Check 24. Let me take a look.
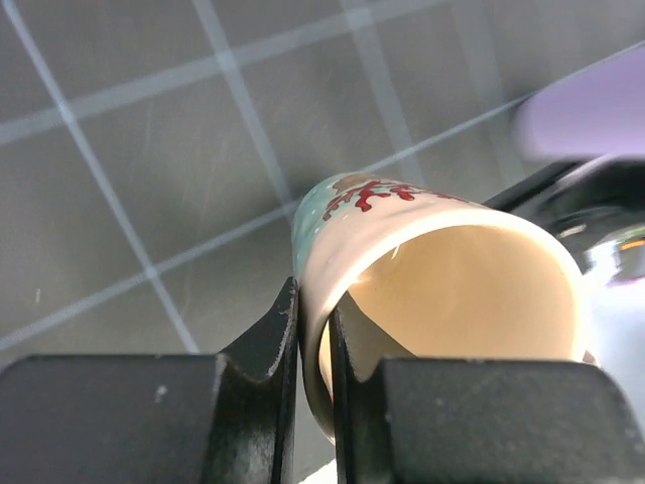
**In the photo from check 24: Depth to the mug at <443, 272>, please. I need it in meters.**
The mug at <443, 272> appears at a camera distance of 0.186 meters.

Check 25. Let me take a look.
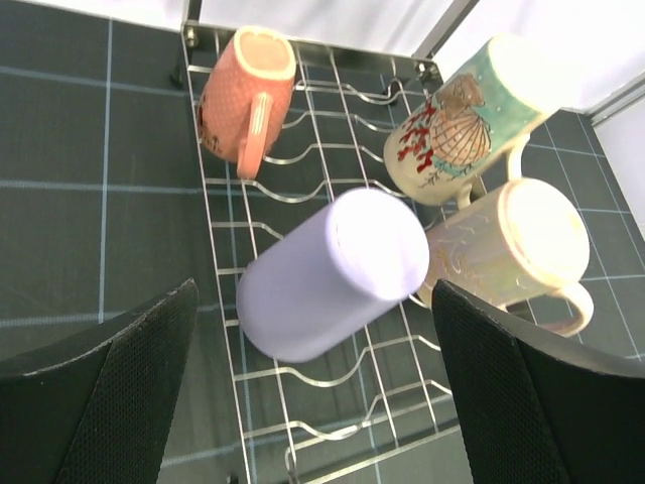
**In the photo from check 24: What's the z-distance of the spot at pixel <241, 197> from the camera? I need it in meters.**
Along the camera's viewing axis, the spot at pixel <241, 197> is 0.280 meters out.

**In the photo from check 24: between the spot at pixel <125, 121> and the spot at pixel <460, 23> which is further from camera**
Depth comparison of the spot at pixel <125, 121> and the spot at pixel <460, 23>: the farther is the spot at pixel <460, 23>.

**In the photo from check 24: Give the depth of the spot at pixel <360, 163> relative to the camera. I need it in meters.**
Seen from the camera, the spot at pixel <360, 163> lies at a depth of 0.315 meters.

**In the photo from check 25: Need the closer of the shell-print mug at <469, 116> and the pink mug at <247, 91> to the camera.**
Between the shell-print mug at <469, 116> and the pink mug at <247, 91>, the one more in the foreground is the pink mug.

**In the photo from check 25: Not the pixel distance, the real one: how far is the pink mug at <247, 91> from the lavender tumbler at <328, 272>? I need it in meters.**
The lavender tumbler at <328, 272> lies at a distance from the pink mug at <247, 91> of about 0.149 meters.

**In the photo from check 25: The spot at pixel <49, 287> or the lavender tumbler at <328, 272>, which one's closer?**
Between the lavender tumbler at <328, 272> and the spot at pixel <49, 287>, the lens is nearest to the lavender tumbler at <328, 272>.

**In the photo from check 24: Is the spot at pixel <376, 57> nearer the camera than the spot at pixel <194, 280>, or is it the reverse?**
In the comparison between the spot at pixel <376, 57> and the spot at pixel <194, 280>, the closer to the camera is the spot at pixel <194, 280>.

